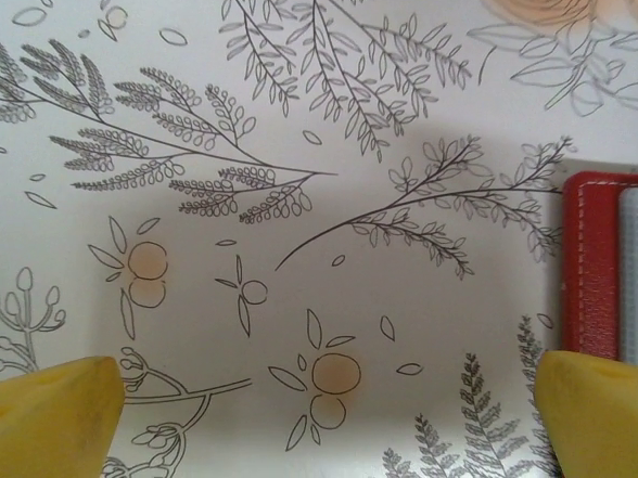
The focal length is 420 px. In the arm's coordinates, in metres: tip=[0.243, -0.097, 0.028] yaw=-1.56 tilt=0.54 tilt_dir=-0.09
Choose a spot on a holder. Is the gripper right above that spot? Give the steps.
Holder: pixel (590, 272)
Where the gripper would land: (326, 354)
Gap right in the picture ~ 0.067 m
Gap up in the picture ~ 0.020 m
Picture right, in the arm's axes = (cos(yaw), sin(yaw)) = (cos(-1.56), sin(-1.56)) = (0.011, -1.000)
Picture up, in the arm's axes = (-sin(yaw), cos(yaw)) = (1.000, 0.011)
Move = gap right * picture right + gap up * picture up = 0.067 * (0.011, -1.000) + 0.020 * (1.000, 0.011) = (0.021, -0.067) m
Target = tip + move = (0.243, -0.097) + (0.021, -0.067) = (0.264, -0.164) m
Distance to move = sqrt(0.021**2 + (-0.067)**2) = 0.070 m
Lined up (within 0.02 m)? 0.070 >= 0.02, so no
